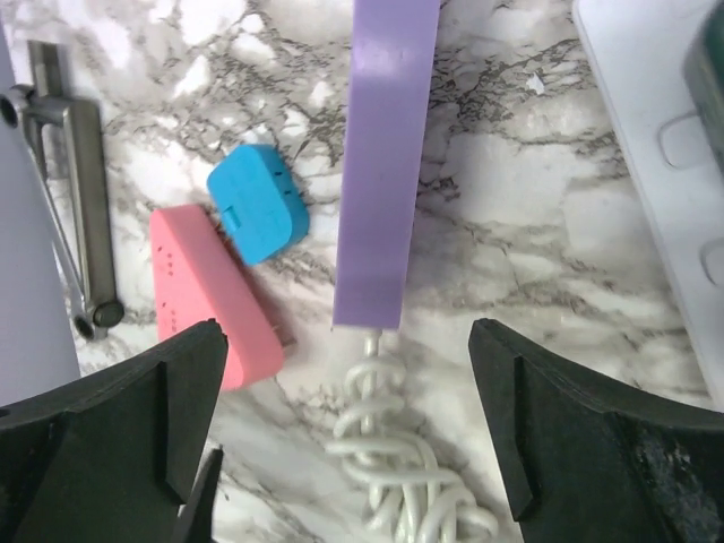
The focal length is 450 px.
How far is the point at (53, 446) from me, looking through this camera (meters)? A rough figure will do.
It's 0.07 m away.
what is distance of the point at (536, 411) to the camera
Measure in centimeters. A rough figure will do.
Depth: 10 cm.
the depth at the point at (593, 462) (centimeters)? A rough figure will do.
Somewhere near 7 cm.
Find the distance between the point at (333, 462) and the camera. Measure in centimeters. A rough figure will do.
Roughly 31 cm from the viewpoint.
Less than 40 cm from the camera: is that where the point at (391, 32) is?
yes
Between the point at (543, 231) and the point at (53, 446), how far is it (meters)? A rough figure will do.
They're about 0.19 m apart.
